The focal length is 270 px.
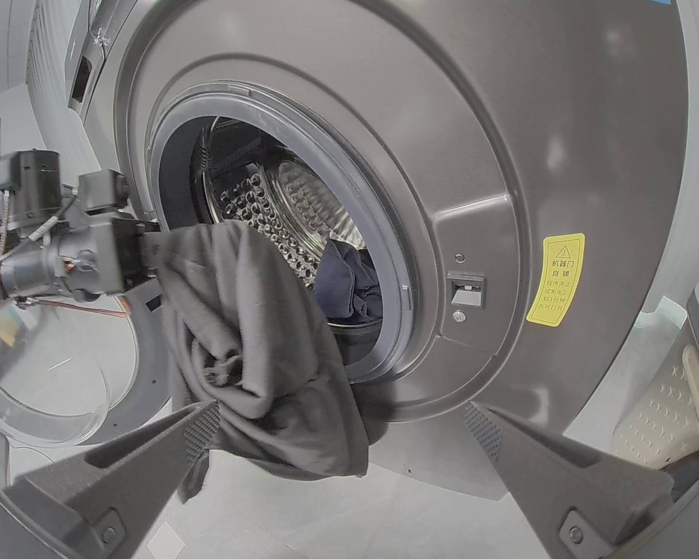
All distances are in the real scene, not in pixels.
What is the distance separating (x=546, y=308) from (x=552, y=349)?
0.034 metres

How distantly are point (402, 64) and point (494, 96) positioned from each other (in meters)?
0.040

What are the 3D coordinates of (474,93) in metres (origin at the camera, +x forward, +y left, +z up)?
(0.084, -0.049, 0.071)

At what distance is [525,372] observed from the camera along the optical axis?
152 mm

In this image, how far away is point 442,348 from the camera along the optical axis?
188 millimetres

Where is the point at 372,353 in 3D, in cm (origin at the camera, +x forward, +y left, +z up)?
(22.7, -2.1, -6.4)

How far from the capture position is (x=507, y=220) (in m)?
0.111

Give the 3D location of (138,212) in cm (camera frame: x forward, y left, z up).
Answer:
(30.6, 30.2, 9.5)

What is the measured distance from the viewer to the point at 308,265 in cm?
56.5

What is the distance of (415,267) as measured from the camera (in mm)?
158

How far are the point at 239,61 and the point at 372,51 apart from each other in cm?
8.7

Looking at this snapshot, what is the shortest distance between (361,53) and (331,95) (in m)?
0.027

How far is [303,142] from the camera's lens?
13.2cm

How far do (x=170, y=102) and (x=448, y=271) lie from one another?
0.237 m

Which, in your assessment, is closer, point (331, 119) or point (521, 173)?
point (521, 173)

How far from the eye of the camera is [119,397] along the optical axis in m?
0.304

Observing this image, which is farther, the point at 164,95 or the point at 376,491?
the point at 376,491

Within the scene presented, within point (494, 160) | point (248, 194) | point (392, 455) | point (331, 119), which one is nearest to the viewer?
point (494, 160)

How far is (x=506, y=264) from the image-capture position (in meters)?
0.124

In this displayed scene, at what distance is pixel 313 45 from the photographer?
100 mm

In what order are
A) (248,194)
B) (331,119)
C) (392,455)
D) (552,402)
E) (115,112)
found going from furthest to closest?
1. (248,194)
2. (392,455)
3. (115,112)
4. (552,402)
5. (331,119)

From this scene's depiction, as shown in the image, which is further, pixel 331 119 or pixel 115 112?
pixel 115 112

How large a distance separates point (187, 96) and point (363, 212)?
15.8cm
